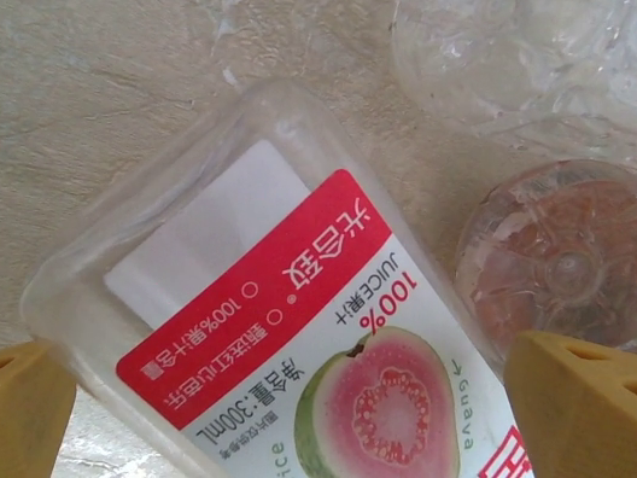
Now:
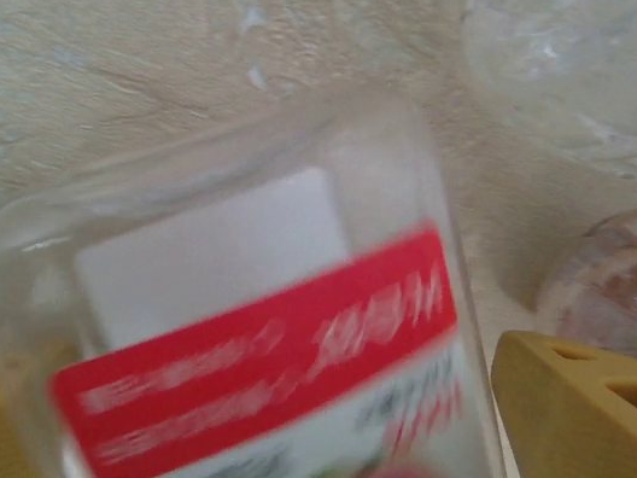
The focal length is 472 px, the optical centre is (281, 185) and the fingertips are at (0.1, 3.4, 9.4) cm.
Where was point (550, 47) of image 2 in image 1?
[454, 49]
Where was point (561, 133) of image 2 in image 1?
[465, 113]
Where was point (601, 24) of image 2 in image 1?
[487, 30]
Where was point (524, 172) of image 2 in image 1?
[446, 150]
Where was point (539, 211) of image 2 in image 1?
[464, 184]
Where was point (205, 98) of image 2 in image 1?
[188, 93]
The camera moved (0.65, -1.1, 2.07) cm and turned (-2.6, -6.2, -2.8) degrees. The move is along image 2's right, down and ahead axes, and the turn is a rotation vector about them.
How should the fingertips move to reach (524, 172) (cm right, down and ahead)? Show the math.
In image 1: (446, 150)
Lens distortion: small
Without the rotation = (446, 150) rotated by (2.6, 6.2, 2.8) degrees = (509, 136)
Shift in y = 136 - 172 = -36 px
Pixels from centre = 136 - 185 = -49 px
Depth = (focal length * move down - pixels from centre * move ahead) / shift = (472 * (-1.1) - (-49) * 2.07) / (-36) = (-519.2 - (-101.43)) / (-36) = -417.77 / (-36) = 11.6 cm
Right of the camera = (x - centre x) * depth / focal length = (524 - 281) * 11.6 / 472 = 6.0 cm
Down from the camera = (y - centre y) * depth / focal length = (172 - 185) * 11.6 / 472 = -0.3 cm
Offset = (right, down, depth) - fingertips = (6.0, -0.3, 11.6) - (0.1, 3.4, 9.4) = (5.9, -3.7, 2.2) cm
Between the fingers? no
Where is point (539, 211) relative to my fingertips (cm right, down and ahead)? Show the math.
In image 1: (464, 184)
Lens distortion: small
Without the rotation = (464, 184) rotated by (2.6, 6.2, 2.8) degrees = (526, 173)
Shift in y = 173 - 211 = -38 px
Pixels from centre = 173 - 185 = -12 px
Depth = (focal length * move down - pixels from centre * move ahead) / shift = (472 * (-1.1) - (-12) * 2.07) / (-38) = (-519.2 - (-24.84)) / (-38) = -494.36 / (-38) = 13.0 cm
Right of the camera = (x - centre x) * depth / focal length = (539 - 281) * 13.0 / 472 = 7.1 cm
Down from the camera = (y - centre y) * depth / focal length = (211 - 185) * 13.0 / 472 = 0.7 cm
Offset = (right, down, depth) - fingertips = (7.1, 0.7, 13.0) - (0.1, 3.4, 9.4) = (7.0, -2.7, 3.6) cm
Between the fingers? no
